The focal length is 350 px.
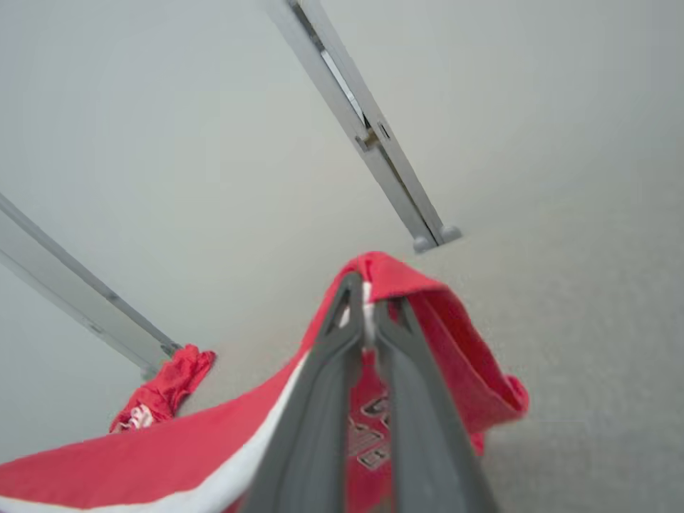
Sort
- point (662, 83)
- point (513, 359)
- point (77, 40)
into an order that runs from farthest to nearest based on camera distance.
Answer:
point (77, 40)
point (662, 83)
point (513, 359)

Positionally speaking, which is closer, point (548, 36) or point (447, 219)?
point (548, 36)

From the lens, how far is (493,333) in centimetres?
30.9

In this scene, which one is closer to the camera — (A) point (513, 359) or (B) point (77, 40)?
(A) point (513, 359)

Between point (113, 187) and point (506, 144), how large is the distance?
93.2 cm

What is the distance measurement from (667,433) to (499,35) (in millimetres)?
588

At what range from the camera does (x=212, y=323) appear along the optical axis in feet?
3.834

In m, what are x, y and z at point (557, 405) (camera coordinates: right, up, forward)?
(0.149, -0.103, 0.235)

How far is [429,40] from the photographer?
57.8cm

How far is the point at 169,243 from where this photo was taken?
99.4cm

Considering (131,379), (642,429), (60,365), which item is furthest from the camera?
(131,379)

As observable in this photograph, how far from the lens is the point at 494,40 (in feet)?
1.822

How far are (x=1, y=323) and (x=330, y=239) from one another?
0.951 m

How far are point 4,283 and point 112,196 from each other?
452 mm

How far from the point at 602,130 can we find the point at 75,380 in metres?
1.454

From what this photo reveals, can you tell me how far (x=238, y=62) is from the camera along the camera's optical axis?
2.190 ft

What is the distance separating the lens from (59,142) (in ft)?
2.845

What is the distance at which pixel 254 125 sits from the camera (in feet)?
2.403

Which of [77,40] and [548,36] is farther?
[77,40]

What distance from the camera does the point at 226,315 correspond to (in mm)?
1126

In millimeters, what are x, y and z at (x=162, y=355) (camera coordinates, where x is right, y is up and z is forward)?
(-635, -353, 1265)

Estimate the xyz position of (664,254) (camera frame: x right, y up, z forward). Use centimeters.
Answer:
(26.5, 0.2, 27.2)

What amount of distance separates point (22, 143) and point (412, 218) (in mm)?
995
